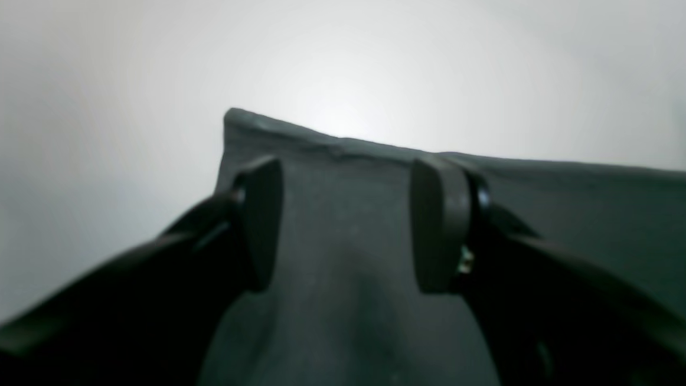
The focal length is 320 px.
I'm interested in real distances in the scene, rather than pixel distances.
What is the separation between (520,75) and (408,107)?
81 millimetres

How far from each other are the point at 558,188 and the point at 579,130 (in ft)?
0.150

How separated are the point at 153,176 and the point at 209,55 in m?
0.081

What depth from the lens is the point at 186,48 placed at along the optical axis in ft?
0.656

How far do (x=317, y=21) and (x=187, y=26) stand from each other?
81 mm

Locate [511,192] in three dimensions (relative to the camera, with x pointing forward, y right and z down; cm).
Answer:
(19.4, 10.3, 0.0)

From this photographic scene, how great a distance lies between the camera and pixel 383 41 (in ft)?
0.683

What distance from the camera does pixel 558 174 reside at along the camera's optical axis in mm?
197

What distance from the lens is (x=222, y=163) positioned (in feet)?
0.626

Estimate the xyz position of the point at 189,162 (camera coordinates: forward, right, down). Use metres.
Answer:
(0.190, -0.090, -0.018)

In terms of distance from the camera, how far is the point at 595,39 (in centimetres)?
21.8

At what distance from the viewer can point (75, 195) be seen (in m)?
0.184

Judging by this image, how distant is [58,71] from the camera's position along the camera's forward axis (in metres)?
0.194

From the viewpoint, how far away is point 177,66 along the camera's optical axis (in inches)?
7.80

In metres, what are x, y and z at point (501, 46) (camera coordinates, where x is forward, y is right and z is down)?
(0.213, 0.106, -0.098)

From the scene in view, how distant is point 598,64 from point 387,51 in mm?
147

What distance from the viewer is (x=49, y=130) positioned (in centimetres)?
18.9

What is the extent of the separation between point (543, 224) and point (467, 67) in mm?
111
